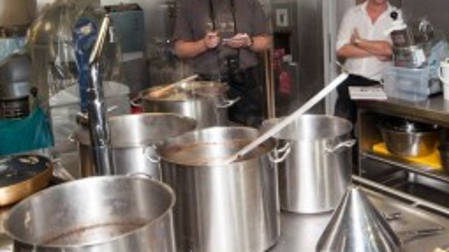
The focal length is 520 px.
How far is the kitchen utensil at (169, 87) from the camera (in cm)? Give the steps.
Opposite edges: (147, 96), (198, 77)
Physical size ~ 21.4 cm
Size in the image = sqrt((198 - 147)**2 + (96 - 77)**2) = 54 px
Depth = focal length * physical size / size in the image = 520 * 21.4 / 54 = 206.1 cm
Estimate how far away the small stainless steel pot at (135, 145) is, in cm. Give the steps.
Opposite edges: (79, 126), (194, 129)
Physical size ~ 33.5 cm
Size in the image = sqrt((194 - 79)**2 + (129 - 126)**2) = 115 px
Depth = focal length * physical size / size in the image = 520 * 33.5 / 115 = 151.5 cm
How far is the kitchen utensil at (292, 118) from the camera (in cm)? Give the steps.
Opposite edges: (231, 162), (348, 74)
Physical size ~ 32.8 cm
Size in the image = sqrt((348 - 231)**2 + (162 - 74)**2) = 146 px
Depth = focal length * physical size / size in the image = 520 * 32.8 / 146 = 116.8 cm
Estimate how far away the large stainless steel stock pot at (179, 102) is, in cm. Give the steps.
Opposite edges: (140, 93), (230, 104)
Physical size ~ 30.9 cm
Size in the image = sqrt((230 - 140)**2 + (104 - 93)**2) = 91 px
Depth = focal length * physical size / size in the image = 520 * 30.9 / 91 = 176.6 cm
